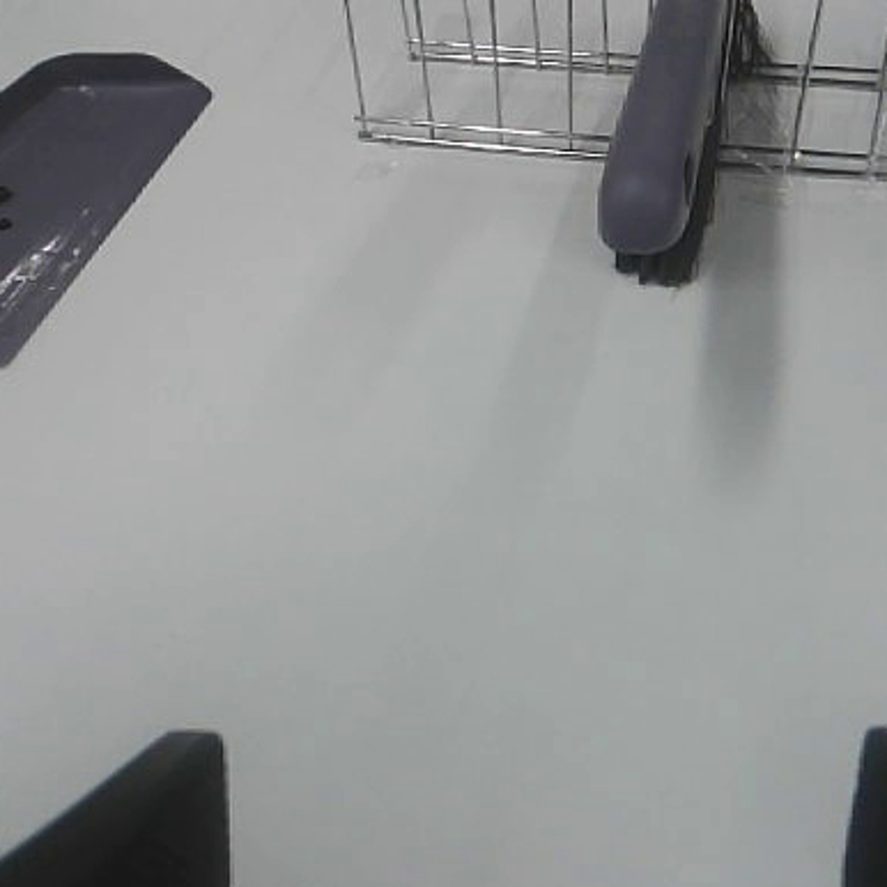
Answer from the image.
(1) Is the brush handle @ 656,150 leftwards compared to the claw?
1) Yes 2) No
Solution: 2
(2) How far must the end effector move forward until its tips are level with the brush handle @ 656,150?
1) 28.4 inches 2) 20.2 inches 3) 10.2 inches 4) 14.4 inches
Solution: 3
